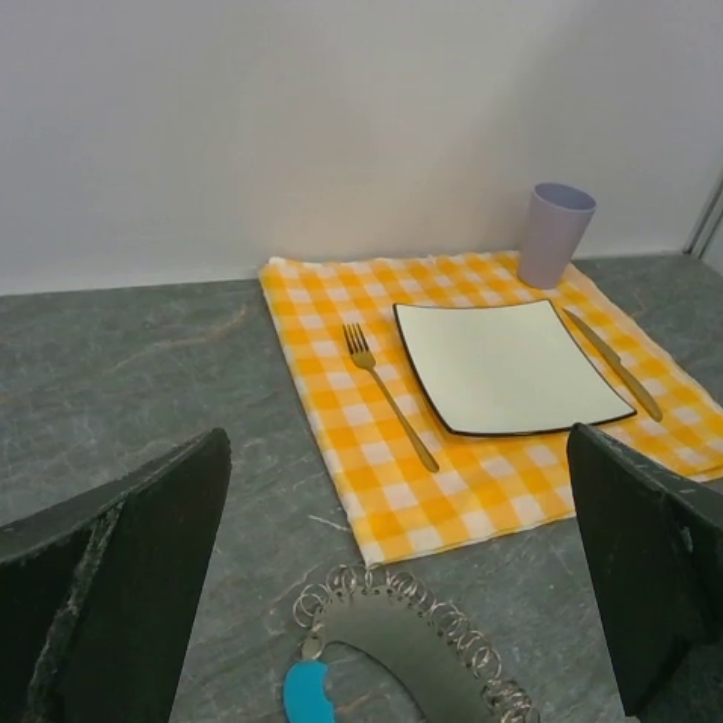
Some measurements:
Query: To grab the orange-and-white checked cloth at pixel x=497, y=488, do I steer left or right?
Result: My answer: right.
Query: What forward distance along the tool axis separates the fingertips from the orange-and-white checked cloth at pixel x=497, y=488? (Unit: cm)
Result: 17.1 cm along the approach axis.
